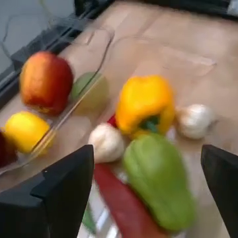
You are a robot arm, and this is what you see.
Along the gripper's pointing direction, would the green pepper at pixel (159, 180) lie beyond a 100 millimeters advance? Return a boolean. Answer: false
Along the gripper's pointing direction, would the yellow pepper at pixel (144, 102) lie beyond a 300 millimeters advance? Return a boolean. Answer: false
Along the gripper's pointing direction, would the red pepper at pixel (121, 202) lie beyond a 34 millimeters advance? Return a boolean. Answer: true
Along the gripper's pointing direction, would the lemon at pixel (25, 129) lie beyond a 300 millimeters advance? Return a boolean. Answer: false
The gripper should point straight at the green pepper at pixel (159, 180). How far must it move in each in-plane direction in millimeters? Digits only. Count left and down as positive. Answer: [-20, 70]
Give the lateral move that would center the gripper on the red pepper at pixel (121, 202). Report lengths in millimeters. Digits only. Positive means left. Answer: 18
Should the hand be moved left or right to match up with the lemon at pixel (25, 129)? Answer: left
